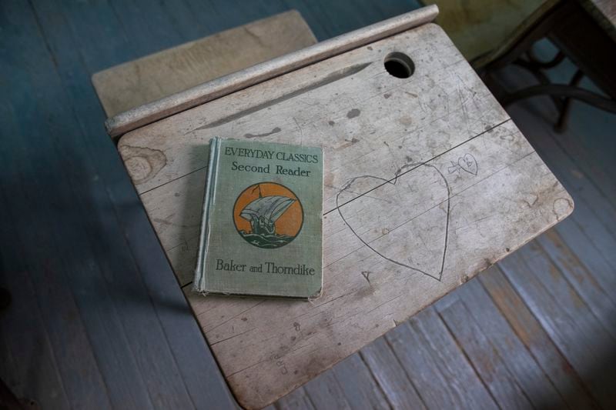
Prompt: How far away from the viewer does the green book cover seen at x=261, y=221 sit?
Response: That's 0.652 metres.

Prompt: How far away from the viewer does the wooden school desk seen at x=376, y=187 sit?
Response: That's 0.704 metres.

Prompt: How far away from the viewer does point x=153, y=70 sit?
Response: That's 0.909 metres.

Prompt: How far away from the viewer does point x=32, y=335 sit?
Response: That's 1.052 metres.

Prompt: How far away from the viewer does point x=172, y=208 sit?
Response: That's 0.668 metres.

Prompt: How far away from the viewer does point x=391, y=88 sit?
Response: That's 0.758 metres.

